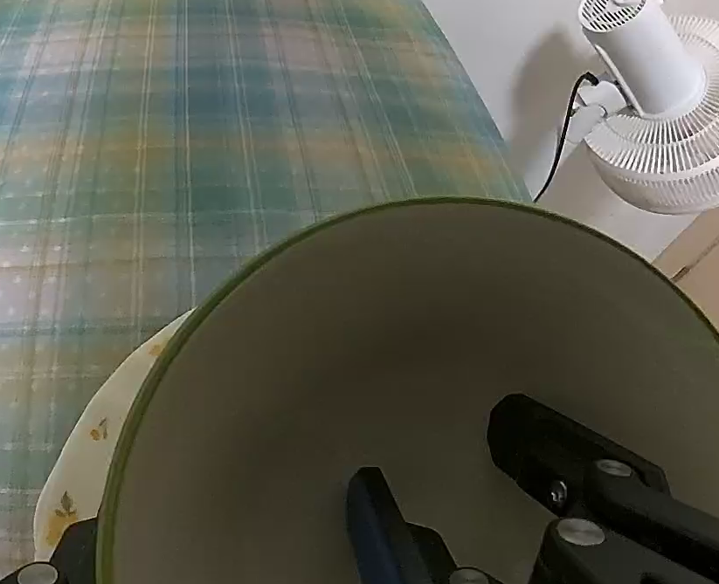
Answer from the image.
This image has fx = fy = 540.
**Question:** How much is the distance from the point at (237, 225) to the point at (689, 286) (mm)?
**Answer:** about 1165 millimetres

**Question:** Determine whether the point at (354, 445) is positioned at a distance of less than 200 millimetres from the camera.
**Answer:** yes

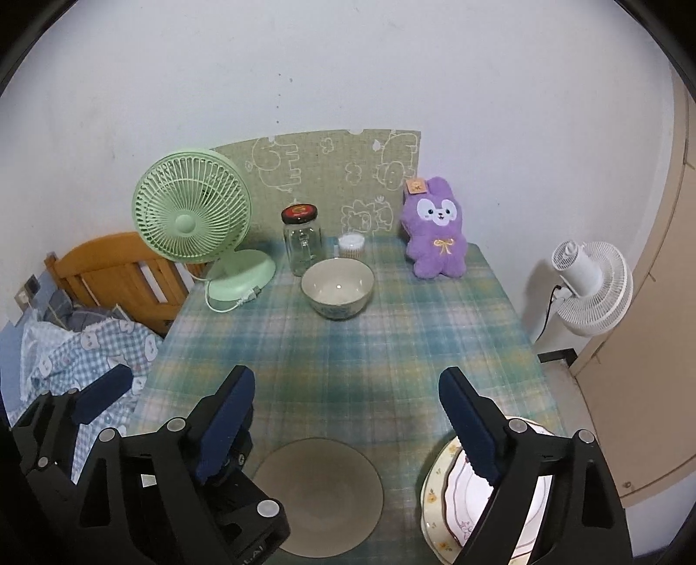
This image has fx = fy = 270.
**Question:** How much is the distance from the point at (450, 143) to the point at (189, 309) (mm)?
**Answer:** about 677 millimetres

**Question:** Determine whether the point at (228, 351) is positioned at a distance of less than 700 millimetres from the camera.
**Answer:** yes

